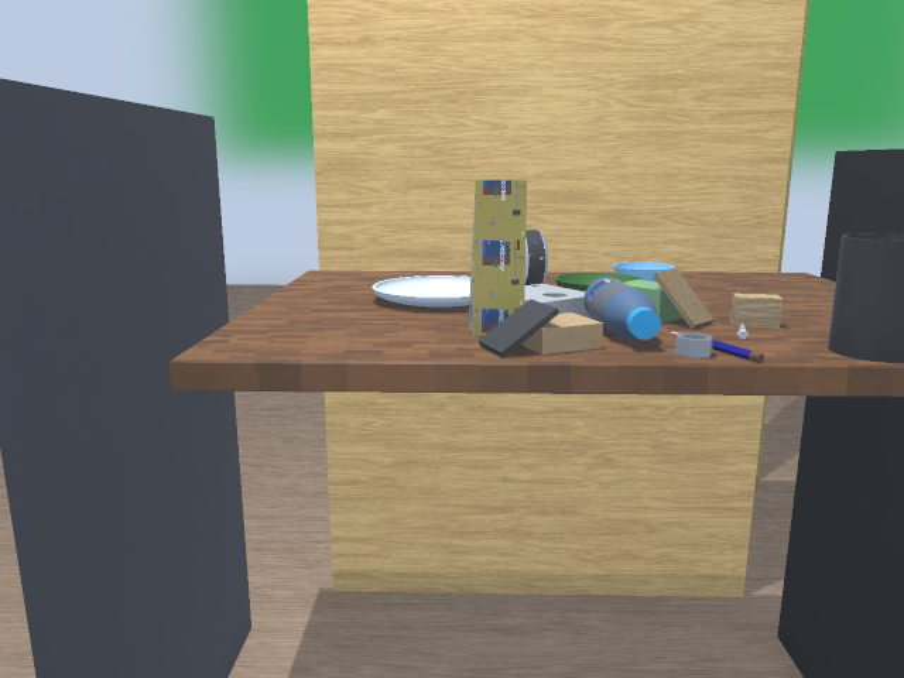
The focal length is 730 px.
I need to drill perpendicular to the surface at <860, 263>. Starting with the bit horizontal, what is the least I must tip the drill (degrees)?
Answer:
0
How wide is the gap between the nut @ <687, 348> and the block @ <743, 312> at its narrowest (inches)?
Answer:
5.0
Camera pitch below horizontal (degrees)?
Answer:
14
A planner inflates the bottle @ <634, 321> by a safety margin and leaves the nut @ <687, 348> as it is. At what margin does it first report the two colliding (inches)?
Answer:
0.7
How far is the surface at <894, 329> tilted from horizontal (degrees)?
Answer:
90
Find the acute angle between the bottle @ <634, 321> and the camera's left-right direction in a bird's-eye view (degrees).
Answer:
86
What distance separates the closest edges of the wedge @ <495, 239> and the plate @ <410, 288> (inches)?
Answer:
2.5
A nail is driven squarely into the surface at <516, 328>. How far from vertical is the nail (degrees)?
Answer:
33
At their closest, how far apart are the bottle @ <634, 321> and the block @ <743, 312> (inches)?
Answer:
4.4
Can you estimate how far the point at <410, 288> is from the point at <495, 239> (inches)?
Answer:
11.9
